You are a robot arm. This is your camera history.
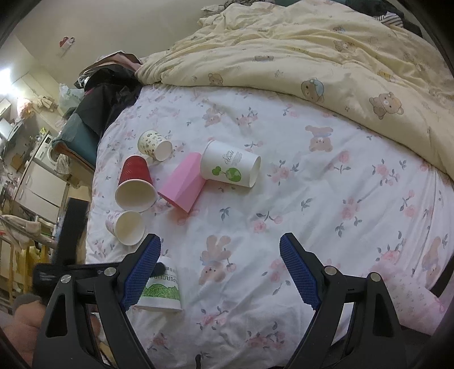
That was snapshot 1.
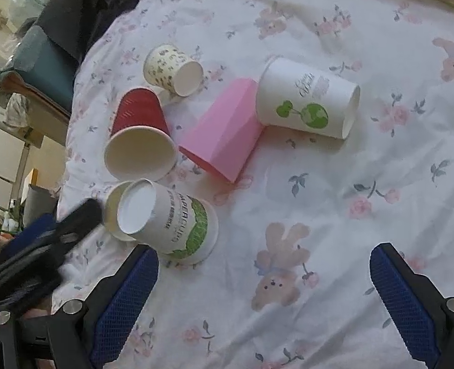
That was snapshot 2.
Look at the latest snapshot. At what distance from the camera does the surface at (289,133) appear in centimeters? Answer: 28
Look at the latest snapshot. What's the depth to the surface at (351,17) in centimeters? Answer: 28
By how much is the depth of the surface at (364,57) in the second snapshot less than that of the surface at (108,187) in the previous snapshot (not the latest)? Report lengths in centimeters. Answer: 19
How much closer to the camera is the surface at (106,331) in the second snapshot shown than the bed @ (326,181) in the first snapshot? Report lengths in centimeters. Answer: 15
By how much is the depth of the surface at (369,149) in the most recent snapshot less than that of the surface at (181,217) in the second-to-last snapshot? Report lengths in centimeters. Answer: 8
